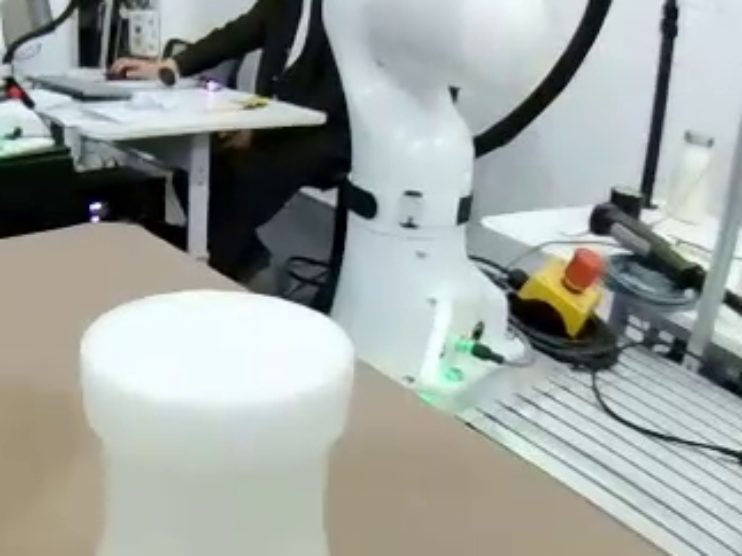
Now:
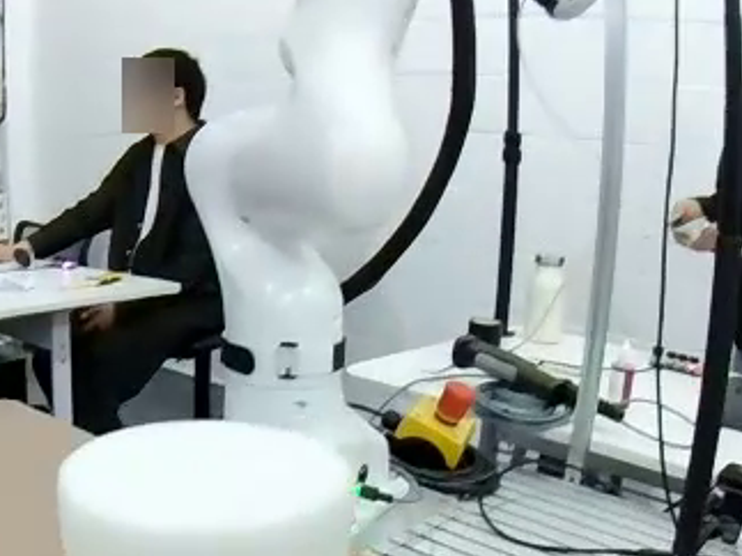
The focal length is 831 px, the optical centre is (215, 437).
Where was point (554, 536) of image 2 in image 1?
[661, 422]
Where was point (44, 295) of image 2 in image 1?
[186, 116]
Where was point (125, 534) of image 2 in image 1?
[130, 410]
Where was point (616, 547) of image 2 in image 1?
[719, 445]
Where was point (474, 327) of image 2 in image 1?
[616, 195]
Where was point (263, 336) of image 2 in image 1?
[388, 182]
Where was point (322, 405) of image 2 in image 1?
[442, 258]
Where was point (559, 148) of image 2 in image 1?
[714, 25]
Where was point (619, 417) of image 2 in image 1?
out of view
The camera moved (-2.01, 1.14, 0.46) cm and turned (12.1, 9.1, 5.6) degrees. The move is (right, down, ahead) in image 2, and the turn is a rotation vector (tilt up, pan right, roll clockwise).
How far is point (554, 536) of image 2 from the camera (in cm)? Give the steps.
In image 1: (661, 422)
Lens distortion: too large to triangulate
Depth ≈ 79.6 cm
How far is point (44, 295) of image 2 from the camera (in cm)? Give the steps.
In image 1: (186, 116)
Lens distortion: too large to triangulate
Depth ≈ 186.6 cm
